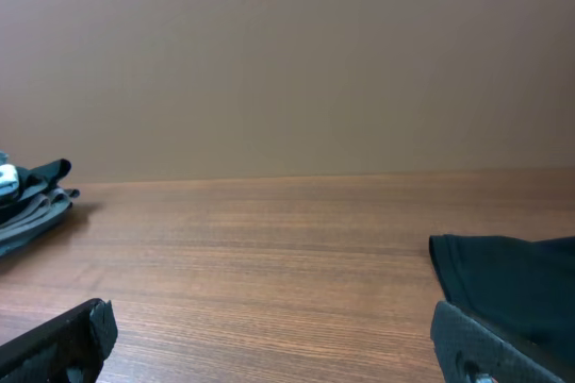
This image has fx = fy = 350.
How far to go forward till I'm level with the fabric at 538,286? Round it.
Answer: 18 cm
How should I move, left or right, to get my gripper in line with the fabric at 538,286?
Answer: Right
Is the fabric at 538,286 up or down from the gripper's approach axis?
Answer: Down
